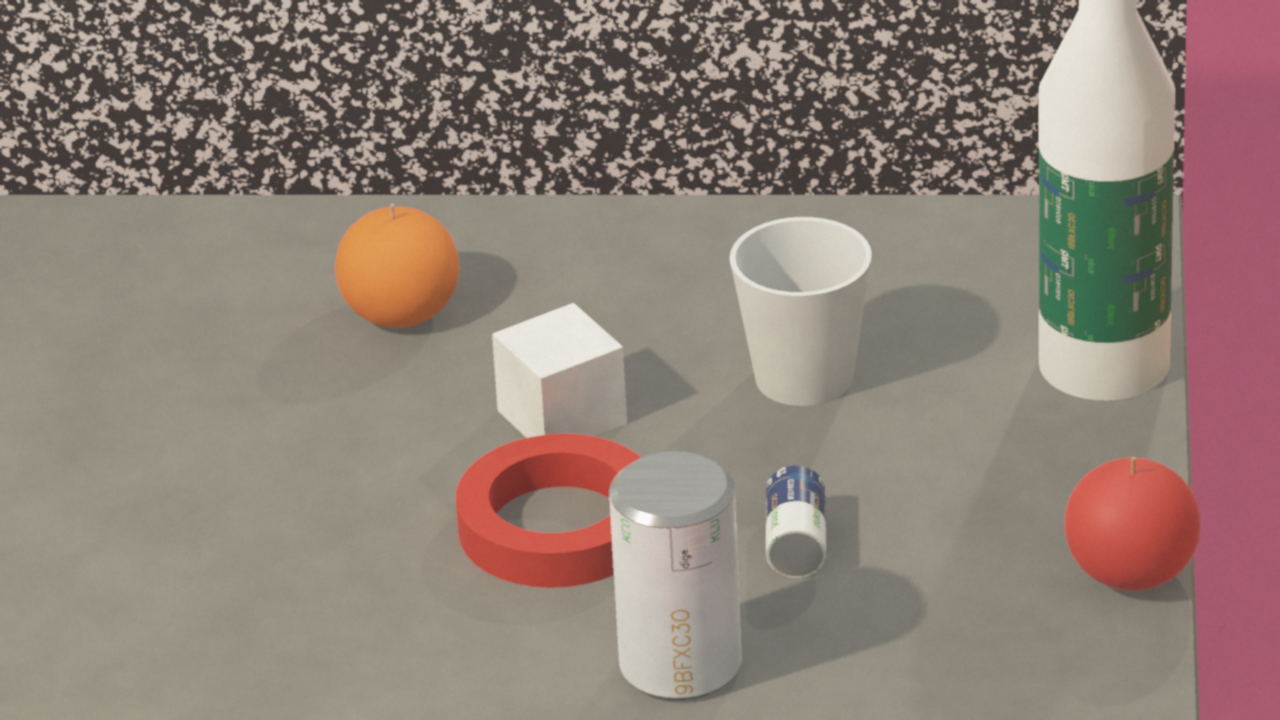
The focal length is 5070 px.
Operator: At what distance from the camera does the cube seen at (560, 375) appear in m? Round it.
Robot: 2.9 m
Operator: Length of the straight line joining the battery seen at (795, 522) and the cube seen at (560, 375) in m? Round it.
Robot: 0.2 m
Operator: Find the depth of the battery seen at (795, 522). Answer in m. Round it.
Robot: 2.8 m
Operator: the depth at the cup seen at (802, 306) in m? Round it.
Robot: 2.9 m
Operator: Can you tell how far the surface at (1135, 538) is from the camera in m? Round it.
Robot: 2.7 m
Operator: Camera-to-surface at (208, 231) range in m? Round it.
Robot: 3.1 m
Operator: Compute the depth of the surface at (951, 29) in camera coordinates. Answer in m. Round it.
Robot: 3.4 m
